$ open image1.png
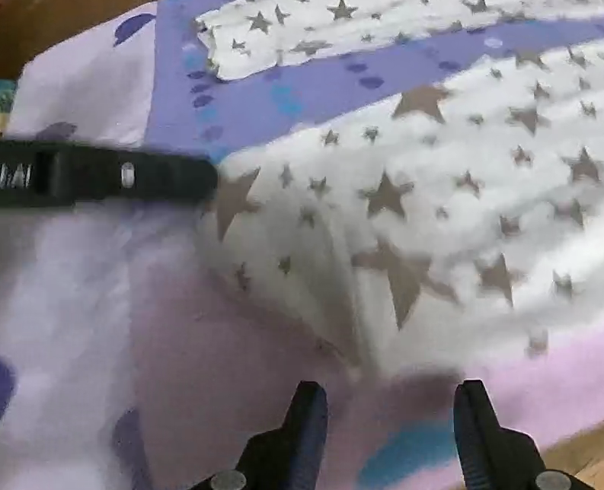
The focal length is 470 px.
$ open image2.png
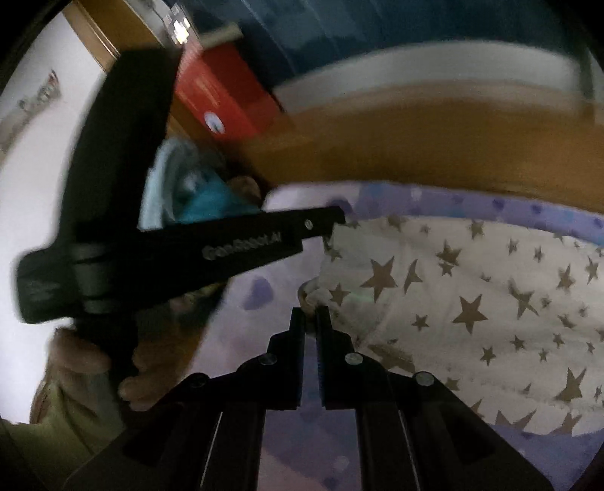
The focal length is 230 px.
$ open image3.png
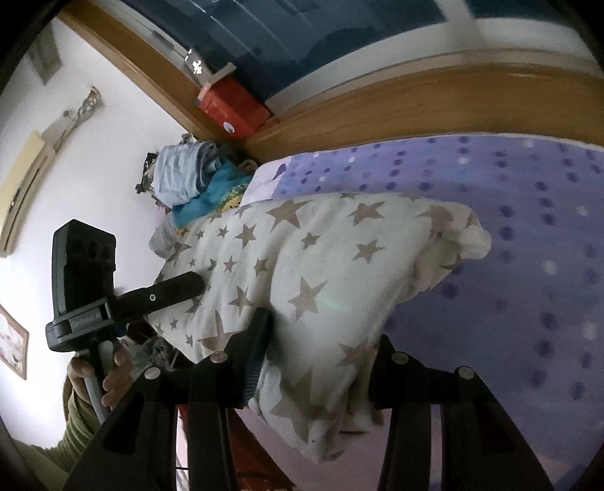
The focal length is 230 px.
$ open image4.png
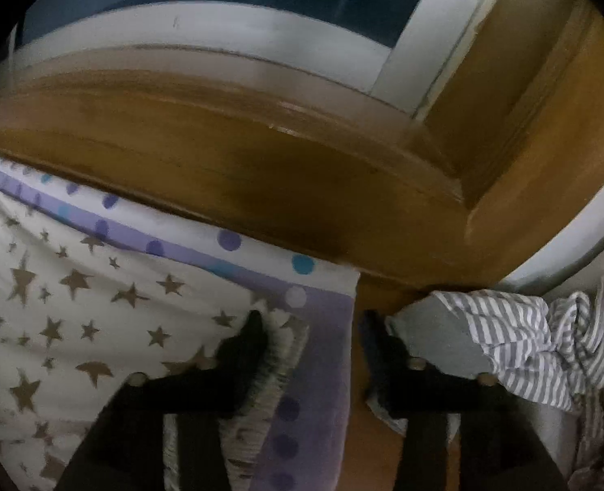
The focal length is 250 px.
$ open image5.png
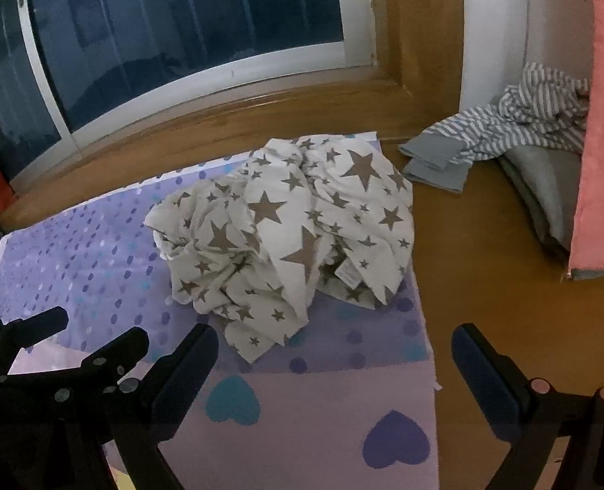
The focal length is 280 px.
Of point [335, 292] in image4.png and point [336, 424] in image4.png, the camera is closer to point [336, 424] in image4.png.
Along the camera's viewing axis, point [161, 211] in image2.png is 28.0 cm out.
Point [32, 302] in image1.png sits 19.8 cm from the camera.
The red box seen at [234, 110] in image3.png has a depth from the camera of 53.2 cm.
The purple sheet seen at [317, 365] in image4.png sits 11.8 cm from the camera.
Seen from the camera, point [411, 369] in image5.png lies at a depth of 17.7 cm.
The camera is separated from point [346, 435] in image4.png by 10.3 cm.
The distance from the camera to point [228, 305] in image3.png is 13.8 cm.
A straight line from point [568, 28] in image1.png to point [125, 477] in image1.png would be 34.2 cm long.
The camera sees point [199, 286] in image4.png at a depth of 11.4 cm.
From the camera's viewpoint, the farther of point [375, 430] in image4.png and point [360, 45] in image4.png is point [360, 45] in image4.png.
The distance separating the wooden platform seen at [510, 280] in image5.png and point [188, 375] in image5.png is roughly 25.5 cm.
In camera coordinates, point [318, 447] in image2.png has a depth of 12.3 cm.
